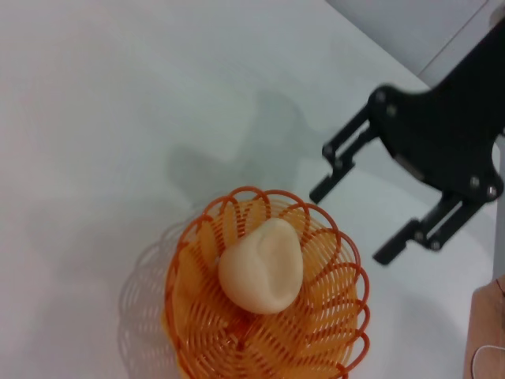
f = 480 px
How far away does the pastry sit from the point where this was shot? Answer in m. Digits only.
0.316

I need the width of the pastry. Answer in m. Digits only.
0.062

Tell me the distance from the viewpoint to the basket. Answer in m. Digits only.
0.328

